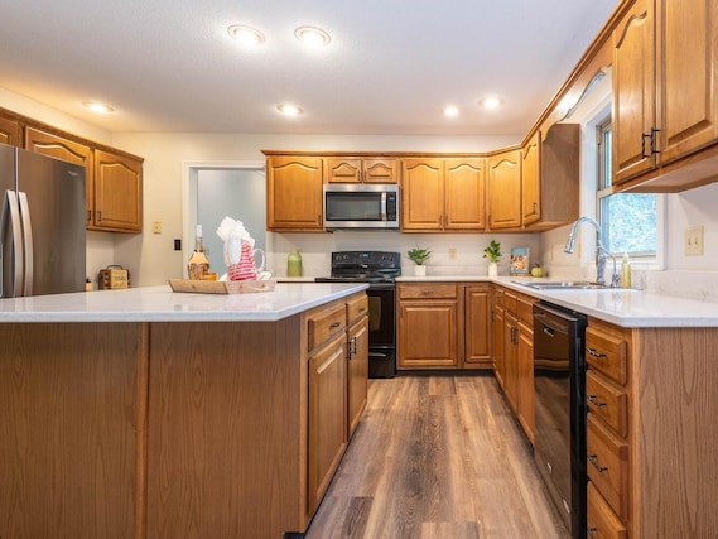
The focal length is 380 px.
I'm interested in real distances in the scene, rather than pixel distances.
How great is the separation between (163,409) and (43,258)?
192 centimetres

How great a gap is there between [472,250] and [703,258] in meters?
2.48

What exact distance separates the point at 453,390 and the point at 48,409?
2.58 m

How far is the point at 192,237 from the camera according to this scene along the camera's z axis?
408 centimetres

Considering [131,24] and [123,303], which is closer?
[123,303]

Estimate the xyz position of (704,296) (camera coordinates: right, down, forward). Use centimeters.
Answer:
(137, 11, 148)

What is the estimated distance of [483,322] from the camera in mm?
3393

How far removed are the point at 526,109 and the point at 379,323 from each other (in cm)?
230

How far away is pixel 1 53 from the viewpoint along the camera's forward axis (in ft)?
8.25

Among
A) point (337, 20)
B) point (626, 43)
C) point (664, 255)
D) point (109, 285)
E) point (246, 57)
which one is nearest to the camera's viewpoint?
point (626, 43)

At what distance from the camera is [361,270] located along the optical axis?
12.7 ft

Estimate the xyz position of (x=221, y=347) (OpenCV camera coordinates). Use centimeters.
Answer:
(-46, 26, 127)

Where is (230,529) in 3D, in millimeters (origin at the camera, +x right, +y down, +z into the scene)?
(-427, 865, 1265)

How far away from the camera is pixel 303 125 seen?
376 centimetres

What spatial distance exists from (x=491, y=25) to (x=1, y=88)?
11.9 feet

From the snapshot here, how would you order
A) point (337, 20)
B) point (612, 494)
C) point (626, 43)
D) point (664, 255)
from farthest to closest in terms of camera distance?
point (337, 20), point (664, 255), point (626, 43), point (612, 494)

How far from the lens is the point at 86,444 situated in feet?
4.11

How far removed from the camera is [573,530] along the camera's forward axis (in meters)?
1.29

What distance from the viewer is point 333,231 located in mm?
3973

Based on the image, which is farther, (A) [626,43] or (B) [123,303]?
(A) [626,43]

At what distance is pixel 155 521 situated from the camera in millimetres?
1262

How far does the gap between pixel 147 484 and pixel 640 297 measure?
6.48 ft

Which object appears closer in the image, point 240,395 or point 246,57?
point 240,395
